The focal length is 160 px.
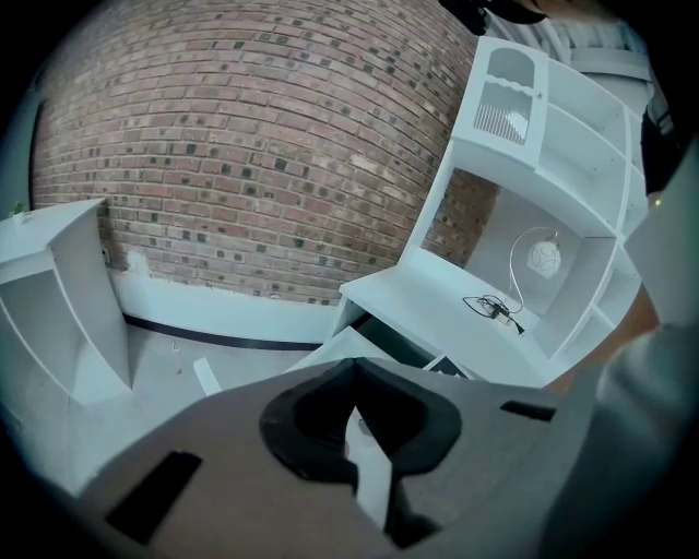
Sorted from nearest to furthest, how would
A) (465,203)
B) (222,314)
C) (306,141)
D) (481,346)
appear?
(481,346), (306,141), (222,314), (465,203)

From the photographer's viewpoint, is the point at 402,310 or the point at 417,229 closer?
the point at 402,310

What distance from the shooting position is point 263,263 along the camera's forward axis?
0.696m

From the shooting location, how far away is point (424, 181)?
71.6 cm

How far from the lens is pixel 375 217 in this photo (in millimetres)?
746

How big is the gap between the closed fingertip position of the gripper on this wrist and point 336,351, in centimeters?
28.2

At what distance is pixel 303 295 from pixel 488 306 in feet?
2.786

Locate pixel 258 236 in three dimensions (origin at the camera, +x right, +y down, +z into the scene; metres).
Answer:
(-0.390, -0.174, 0.631)

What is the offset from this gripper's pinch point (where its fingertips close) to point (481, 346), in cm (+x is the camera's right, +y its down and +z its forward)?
(28.8, 10.5, 19.5)

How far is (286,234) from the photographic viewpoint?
2.183 feet

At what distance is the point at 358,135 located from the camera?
1.777 ft

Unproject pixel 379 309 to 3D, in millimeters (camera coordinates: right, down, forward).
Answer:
(50, 56, 286)

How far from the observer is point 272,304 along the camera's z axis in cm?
80.9

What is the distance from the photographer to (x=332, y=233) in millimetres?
725

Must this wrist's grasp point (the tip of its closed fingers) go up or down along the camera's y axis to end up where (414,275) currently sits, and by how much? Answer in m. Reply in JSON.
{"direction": "up", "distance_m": 0.061}

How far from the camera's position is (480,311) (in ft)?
1.639

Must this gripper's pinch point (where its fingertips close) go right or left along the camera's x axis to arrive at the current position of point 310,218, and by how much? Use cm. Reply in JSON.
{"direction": "left", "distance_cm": 17.9}

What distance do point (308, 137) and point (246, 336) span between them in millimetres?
1053

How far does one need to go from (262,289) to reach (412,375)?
824 millimetres

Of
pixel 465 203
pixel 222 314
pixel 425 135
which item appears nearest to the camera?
pixel 425 135

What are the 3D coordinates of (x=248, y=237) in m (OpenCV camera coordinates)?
(-0.431, -0.169, 0.619)

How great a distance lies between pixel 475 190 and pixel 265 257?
1248 millimetres

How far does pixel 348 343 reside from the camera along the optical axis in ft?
1.289

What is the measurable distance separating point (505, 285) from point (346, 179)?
1.206 meters

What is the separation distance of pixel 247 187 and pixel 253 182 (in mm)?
31

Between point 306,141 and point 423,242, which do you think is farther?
point 423,242
